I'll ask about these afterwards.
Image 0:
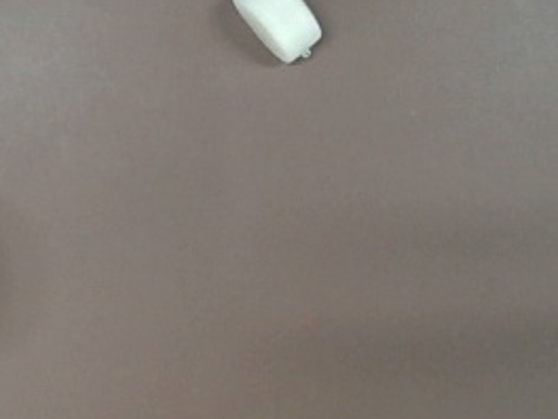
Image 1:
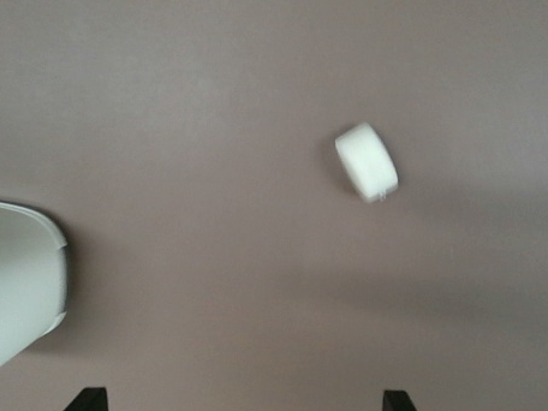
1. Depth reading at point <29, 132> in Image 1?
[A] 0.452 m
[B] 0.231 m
[A]
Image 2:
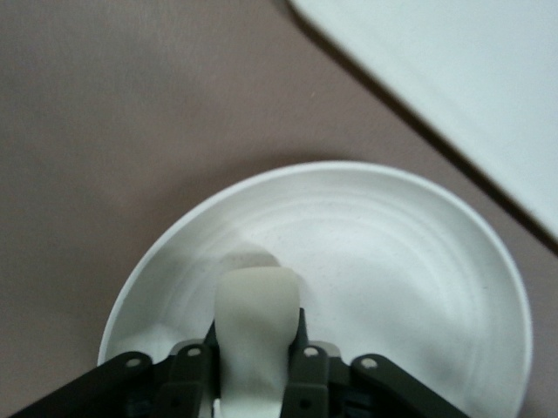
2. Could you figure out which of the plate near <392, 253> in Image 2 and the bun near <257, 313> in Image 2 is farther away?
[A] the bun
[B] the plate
[B]
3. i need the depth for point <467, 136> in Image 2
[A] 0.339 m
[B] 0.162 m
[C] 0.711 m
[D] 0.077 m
[B]
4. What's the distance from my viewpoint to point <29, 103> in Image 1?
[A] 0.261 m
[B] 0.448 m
[B]
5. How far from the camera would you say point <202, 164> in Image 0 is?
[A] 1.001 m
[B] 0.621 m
[B]
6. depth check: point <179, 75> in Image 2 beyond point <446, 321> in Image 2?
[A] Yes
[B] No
[B]
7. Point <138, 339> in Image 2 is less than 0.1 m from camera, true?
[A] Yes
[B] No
[B]
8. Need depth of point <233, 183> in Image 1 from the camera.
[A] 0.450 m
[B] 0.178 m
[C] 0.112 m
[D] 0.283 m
[A]
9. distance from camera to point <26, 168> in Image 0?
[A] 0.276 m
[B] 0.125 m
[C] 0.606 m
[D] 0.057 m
[C]
